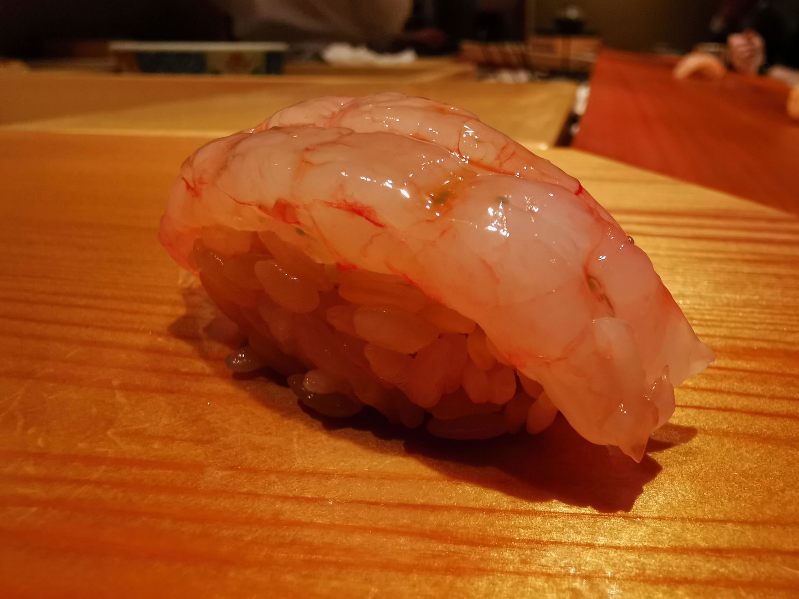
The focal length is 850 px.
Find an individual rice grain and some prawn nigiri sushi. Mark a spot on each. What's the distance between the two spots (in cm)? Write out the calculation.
Individual rice grain: at (380, 290), depth ≈ 8.9 cm
Prawn nigiri sushi: at (427, 273), depth ≈ 8.2 cm
Gap in the image plane ≈ 0.5 cm
Depth gap = 8.9 - 8.2 = 0.7 cm
Distance = √(gap in the image plane² + depth gap²) = √(0.5² + 0.7²) = 0.9 cm
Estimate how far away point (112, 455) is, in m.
0.087
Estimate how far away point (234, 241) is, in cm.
10.1
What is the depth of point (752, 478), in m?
0.083
